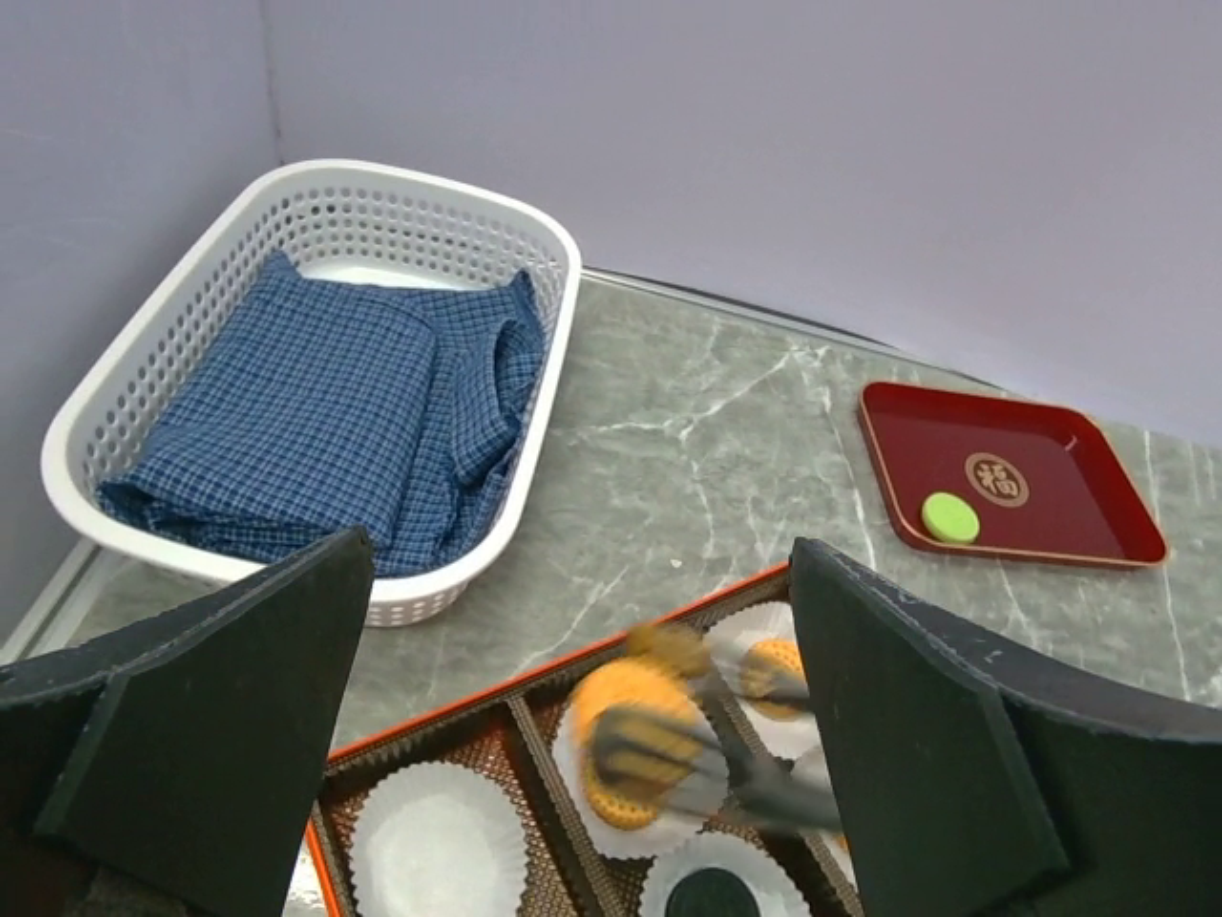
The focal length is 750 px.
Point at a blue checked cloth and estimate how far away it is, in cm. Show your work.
Pixel: (340, 405)
Edges: (179, 390), (522, 432)
Apparent size = √((522 − 179)² + (432 − 390)²) = 346 px
Physical size ≈ 20.6 cm
Depth = focal length × physical size / apparent size = 750 × 20.6 / 346 = 44.7 cm
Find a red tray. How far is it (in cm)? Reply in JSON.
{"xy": [1051, 491], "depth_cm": 62.3}
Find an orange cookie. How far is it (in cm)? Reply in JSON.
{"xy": [766, 658], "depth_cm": 45.6}
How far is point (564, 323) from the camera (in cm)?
49.9
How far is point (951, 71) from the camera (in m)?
0.527
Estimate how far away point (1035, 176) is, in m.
0.574
